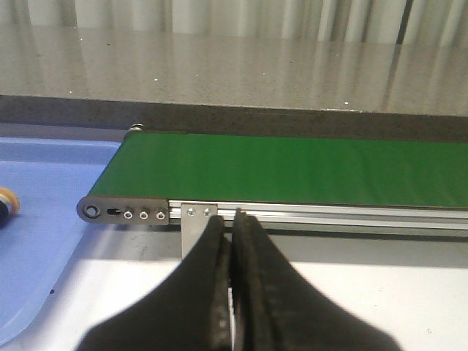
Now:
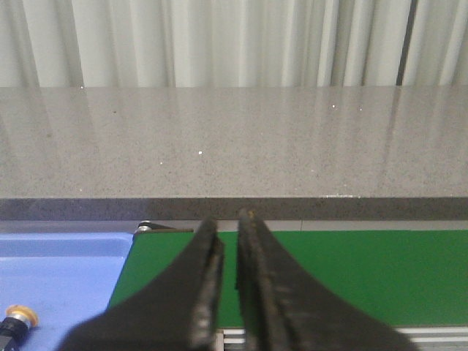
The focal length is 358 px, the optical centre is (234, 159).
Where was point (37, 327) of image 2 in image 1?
[19, 215]
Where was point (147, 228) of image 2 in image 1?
[139, 129]
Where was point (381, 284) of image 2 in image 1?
[381, 177]
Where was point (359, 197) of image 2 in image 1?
[360, 111]
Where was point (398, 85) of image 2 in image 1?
[398, 43]
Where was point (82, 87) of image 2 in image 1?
[76, 27]
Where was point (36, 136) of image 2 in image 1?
[25, 55]
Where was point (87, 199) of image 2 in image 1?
[77, 99]
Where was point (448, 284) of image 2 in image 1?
[451, 181]
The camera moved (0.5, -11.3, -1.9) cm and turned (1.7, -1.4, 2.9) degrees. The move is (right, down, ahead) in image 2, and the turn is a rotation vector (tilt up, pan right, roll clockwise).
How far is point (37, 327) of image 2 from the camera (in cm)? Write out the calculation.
Match in image 1: (19, 215)
Lens distortion: small
Without the rotation = (19, 215) rotated by (-1.7, 1.4, -2.9) degrees = (33, 236)
Parallax in y = 236 - 327 = -91 px
Pixels from centre = 236 - 159 = 77 px
Depth = (focal length * move down - pixels from centre * move ahead) / parallax = (358 * (-11.3) - 77 * (-1.9)) / (-91) = (-4045.4 - (-146.3)) / (-91) = -3899.1 / (-91) = 42.8 cm
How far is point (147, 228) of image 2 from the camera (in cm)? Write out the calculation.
Match in image 1: (139, 129)
Lens distortion: small
Without the rotation = (139, 129) rotated by (-1.7, 1.4, -2.9) degrees = (147, 144)
Parallax in y = 144 - 228 = -84 px
Pixels from centre = 144 - 159 = -15 px
Depth = (focal length * move down - pixels from centre * move ahead) / parallax = (358 * (-11.3) - (-15) * (-1.9)) / (-84) = (-4045.4 - 28.5) / (-84) = -4073.9 / (-84) = 48.5 cm
